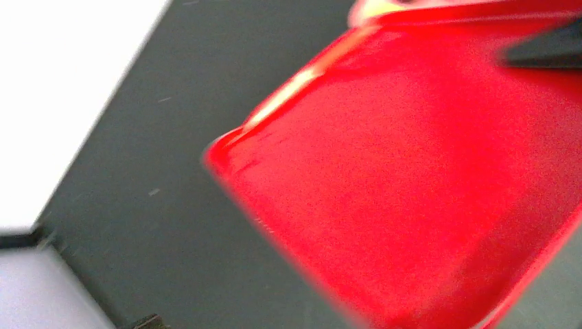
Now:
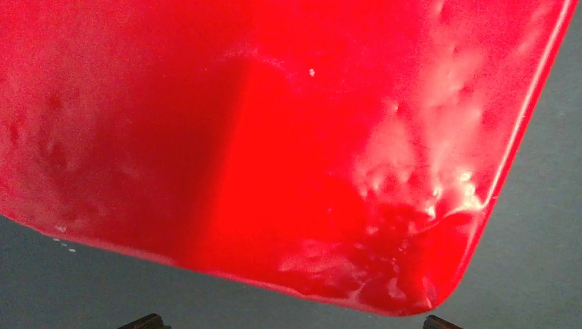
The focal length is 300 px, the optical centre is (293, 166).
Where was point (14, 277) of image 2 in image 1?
[234, 241]
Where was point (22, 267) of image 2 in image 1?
[240, 237]
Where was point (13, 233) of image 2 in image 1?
[241, 219]
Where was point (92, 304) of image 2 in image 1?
[270, 262]
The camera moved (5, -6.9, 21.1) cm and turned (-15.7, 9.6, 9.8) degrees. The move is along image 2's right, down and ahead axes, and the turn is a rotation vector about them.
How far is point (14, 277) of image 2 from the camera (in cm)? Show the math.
Match in image 1: (234, 241)
Lens distortion: small
With the camera's turn undone = (234, 241) rotated by (15.7, -9.6, -9.8) degrees = (190, 172)
Disparity in x = 190 - 14 = 176 px
Pixels from centre = 190 - 293 = -103 px
Depth = (focal length * move right - pixels from centre * move ahead) / disparity = (300 * 5 - (-103) * 21.1) / 176 = (1500 - (-2173.3)) / 176 = 3673.3 / 176 = 20.9 cm
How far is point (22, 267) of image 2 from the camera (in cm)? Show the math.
Match in image 1: (240, 237)
Lens distortion: small
With the camera's turn undone = (240, 237) rotated by (15.7, -9.6, -9.8) degrees = (195, 167)
Disparity in x = 195 - 22 = 173 px
Pixels from centre = 195 - 293 = -98 px
Depth = (focal length * move right - pixels from centre * move ahead) / disparity = (300 * 5 - (-98) * 21.1) / 173 = (1500 - (-2067.8)) / 173 = 3567.8 / 173 = 20.6 cm
